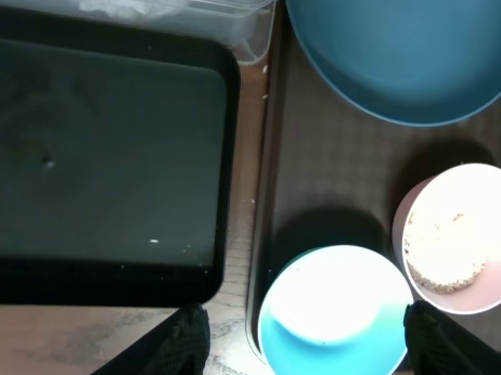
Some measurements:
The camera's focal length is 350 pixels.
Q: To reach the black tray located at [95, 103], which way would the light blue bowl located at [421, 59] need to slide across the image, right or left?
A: left
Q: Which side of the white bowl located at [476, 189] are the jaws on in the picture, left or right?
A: left
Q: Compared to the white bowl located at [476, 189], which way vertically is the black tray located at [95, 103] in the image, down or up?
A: up
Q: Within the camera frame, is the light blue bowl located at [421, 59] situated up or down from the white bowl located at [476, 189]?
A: up
